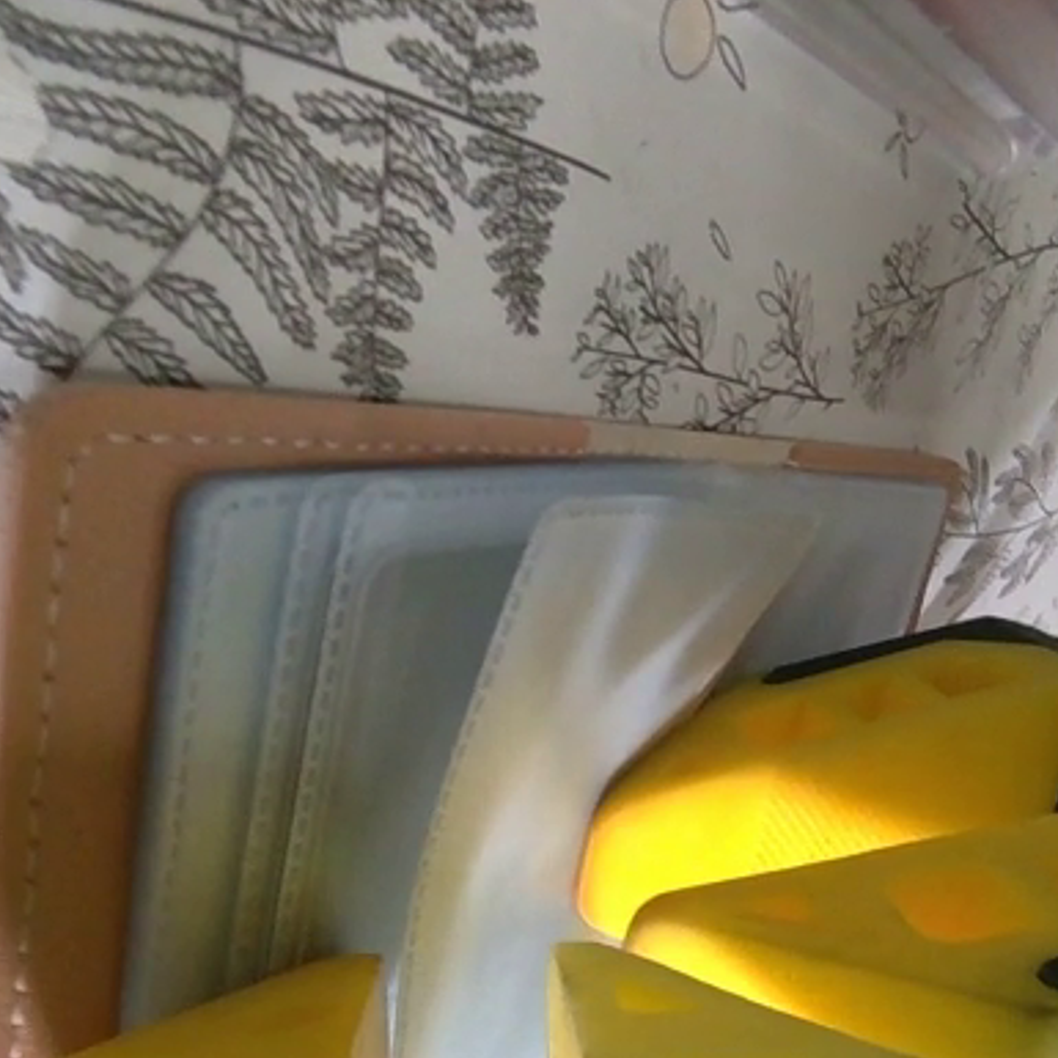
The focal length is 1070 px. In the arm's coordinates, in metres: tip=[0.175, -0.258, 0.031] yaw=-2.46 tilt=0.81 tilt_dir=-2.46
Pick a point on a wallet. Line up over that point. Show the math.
Wallet: pixel (325, 655)
Going straight down, the gripper lands at: (368, 929)
Offset right in the picture ≈ -0.002 m
Offset up in the picture ≈ 0.030 m
Picture right, in the arm's axes = (cos(yaw), sin(yaw)) = (cos(-2.46), sin(-2.46)) = (-0.777, -0.630)
Picture up, in the arm's axes = (-sin(yaw), cos(yaw)) = (0.630, -0.777)
Move = offset right × picture right + offset up × picture up = -0.002 × (-0.777, -0.630) + 0.030 × (0.630, -0.777) = (0.020, -0.022) m
Goal = tip + move = (0.175, -0.258) + (0.020, -0.022) = (0.195, -0.280) m
Length of the move = √(0.020² + (-0.022)²) = 0.030 m
Lined up before moving (within 0.02 m)? 0.030 ≥ 0.02, so no
